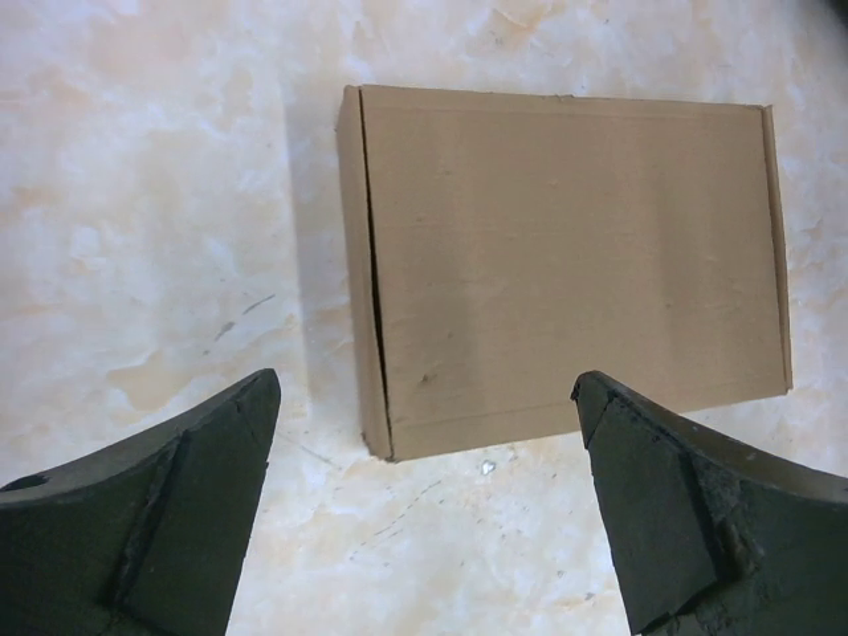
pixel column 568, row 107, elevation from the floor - 6 cm
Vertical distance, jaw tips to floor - 16 cm
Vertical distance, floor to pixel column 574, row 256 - 6 cm
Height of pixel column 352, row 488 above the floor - 0 cm
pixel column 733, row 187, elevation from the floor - 6 cm
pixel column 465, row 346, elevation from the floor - 6 cm
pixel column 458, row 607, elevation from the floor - 0 cm
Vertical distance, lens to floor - 30 cm
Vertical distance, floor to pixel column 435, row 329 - 6 cm
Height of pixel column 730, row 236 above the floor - 6 cm
